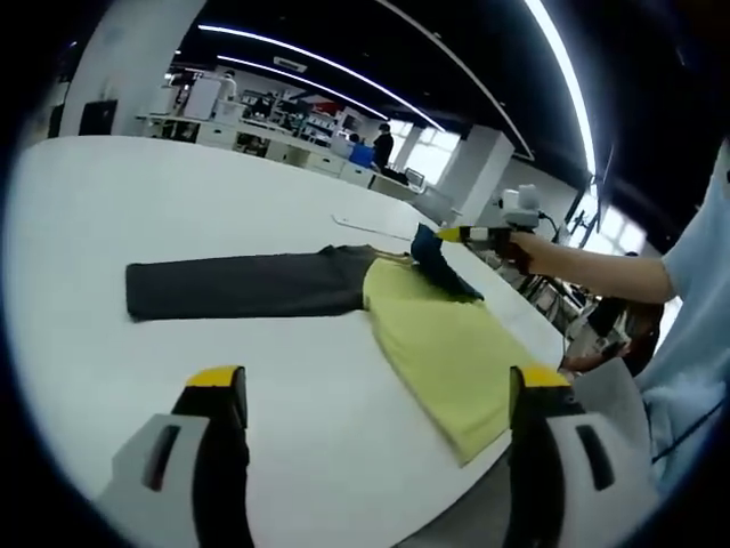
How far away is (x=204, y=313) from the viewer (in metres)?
0.195

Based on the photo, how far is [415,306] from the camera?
1.293 ft

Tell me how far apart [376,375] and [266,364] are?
11.6 cm

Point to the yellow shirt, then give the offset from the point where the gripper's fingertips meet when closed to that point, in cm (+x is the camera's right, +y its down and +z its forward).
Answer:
(451, 354), offset (11.3, 7.8, 20.1)

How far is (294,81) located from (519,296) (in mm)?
6939

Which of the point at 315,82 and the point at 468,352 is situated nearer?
the point at 468,352

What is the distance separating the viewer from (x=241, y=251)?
31.3 cm

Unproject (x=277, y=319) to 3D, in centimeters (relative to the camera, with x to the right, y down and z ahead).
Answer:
(-10.8, 5.7, 24.6)

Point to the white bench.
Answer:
(171, 206)

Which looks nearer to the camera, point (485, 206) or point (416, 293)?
point (416, 293)

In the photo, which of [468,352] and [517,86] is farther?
[517,86]

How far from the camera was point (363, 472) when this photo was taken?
0.139 m

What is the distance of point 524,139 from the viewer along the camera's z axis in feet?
11.535

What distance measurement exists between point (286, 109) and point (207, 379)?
6.428m

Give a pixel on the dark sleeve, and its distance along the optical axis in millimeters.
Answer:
[240,285], 254 millimeters

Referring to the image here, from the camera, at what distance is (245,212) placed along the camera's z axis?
0.419m

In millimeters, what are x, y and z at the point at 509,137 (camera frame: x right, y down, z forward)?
(2728, -2647, 3840)

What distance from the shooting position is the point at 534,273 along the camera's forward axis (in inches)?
13.38

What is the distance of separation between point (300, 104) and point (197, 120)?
4402 mm

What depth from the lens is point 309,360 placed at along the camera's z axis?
0.220 m
